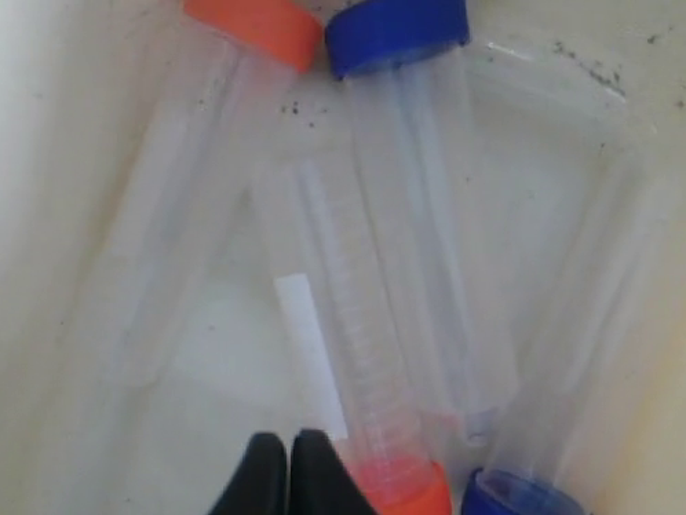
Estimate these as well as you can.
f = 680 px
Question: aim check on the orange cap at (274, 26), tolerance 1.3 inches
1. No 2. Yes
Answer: 1

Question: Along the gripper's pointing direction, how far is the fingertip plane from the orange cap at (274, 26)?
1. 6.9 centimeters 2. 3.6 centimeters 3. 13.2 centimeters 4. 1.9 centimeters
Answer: 1

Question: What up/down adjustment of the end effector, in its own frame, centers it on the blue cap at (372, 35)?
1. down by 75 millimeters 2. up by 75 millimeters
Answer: 2

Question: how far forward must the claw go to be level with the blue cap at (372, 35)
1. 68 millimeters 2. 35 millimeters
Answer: 1

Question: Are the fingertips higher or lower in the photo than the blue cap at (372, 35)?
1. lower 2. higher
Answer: 1

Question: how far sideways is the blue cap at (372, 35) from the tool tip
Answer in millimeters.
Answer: right by 20 millimeters

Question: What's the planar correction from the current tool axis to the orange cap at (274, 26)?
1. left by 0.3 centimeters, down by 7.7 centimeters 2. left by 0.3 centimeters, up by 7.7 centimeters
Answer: 2

